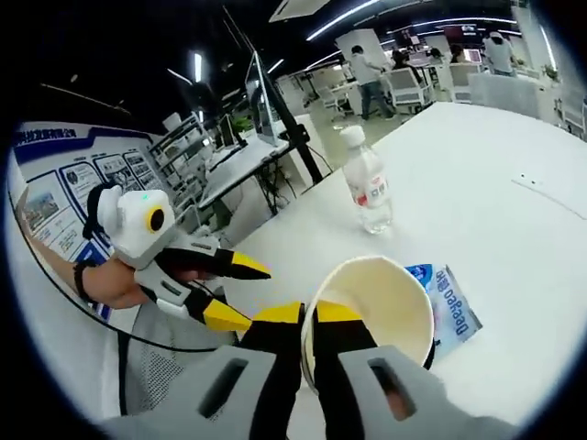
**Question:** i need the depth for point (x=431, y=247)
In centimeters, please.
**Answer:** Point (x=431, y=247) sits about 24.0 cm away.

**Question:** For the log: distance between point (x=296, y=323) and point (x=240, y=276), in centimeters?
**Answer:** They're about 15.1 cm apart.

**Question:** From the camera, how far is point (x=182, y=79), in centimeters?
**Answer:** Depth: 99.7 cm.

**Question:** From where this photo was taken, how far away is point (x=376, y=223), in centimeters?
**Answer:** About 29.0 cm from the camera.

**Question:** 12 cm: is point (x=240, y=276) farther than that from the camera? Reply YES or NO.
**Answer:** YES

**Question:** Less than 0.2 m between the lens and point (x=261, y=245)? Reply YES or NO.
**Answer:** NO

